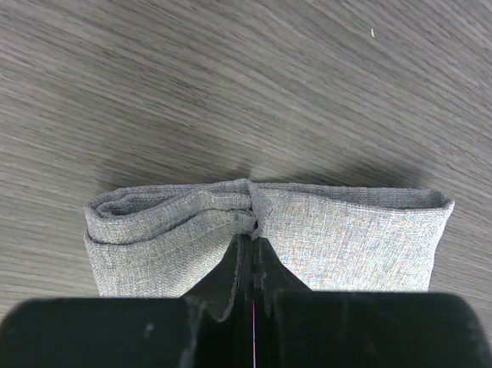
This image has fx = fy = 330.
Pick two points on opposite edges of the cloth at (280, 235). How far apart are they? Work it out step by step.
Actual size ≈ 16.4 cm
Endpoints: (85, 240), (442, 232)
Size in pixels = √((442 - 85)² + (240 - 232)²) = 357 px
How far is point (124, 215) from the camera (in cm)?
13.5
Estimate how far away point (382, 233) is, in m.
0.162
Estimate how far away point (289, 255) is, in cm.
16.2
